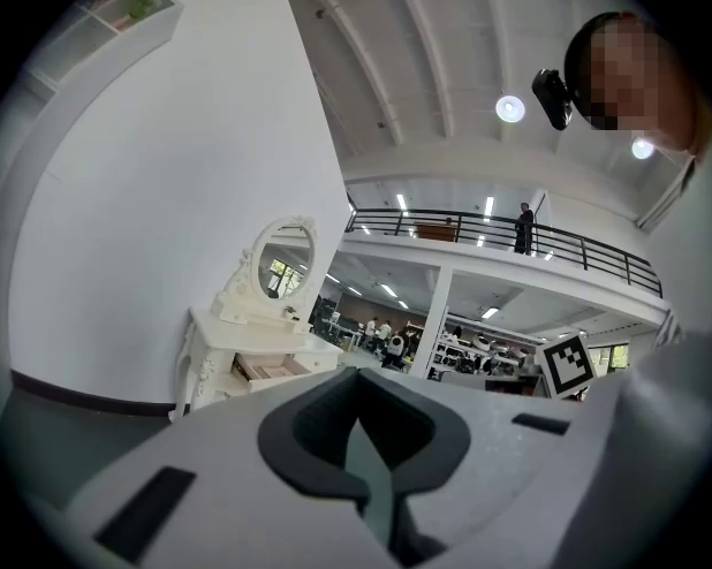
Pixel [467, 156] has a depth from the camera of 3.40 m.
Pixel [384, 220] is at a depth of 4.19 m.
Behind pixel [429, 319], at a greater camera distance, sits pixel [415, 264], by 0.53 m.
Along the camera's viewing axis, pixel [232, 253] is 0.89 m out.
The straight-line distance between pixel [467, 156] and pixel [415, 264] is 3.40 m.
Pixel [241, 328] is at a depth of 0.82 m.
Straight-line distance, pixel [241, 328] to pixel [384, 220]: 4.08 m.
